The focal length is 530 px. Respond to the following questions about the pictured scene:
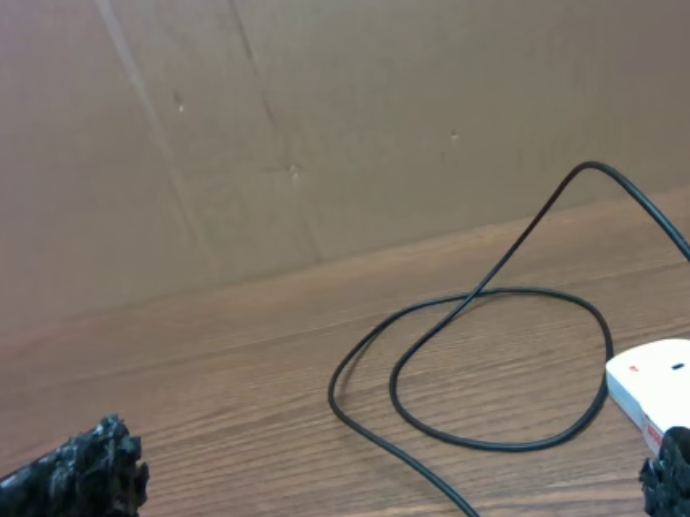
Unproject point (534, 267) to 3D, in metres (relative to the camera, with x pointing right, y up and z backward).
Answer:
(0.185, -0.009, -0.494)

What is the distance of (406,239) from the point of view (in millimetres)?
641

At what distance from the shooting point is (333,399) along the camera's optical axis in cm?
38.7

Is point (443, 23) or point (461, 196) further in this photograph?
point (461, 196)

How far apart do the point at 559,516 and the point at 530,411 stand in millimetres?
80

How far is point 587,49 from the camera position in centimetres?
52.2

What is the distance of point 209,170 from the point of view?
2.110 ft

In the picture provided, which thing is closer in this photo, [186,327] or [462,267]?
[462,267]

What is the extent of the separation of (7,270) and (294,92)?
464 mm

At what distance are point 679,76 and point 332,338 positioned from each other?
45.4cm

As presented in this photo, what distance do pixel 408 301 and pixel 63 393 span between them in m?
0.364

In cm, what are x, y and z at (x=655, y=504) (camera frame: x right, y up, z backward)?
(5.8, -4.6, -9.1)

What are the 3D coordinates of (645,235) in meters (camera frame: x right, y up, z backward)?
(0.295, 0.023, -0.483)

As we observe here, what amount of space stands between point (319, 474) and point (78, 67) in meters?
0.525

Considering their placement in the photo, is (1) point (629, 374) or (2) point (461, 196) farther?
(2) point (461, 196)

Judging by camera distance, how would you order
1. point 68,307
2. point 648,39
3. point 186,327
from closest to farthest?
point 648,39
point 186,327
point 68,307

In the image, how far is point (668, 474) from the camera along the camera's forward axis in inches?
3.35

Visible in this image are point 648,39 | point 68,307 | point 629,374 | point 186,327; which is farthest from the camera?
point 68,307

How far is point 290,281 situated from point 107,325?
9.67 inches

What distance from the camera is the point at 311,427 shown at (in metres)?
0.393

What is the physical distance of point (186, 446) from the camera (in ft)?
1.379

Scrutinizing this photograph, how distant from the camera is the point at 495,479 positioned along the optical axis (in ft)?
0.975

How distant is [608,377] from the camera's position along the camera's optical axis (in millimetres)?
310
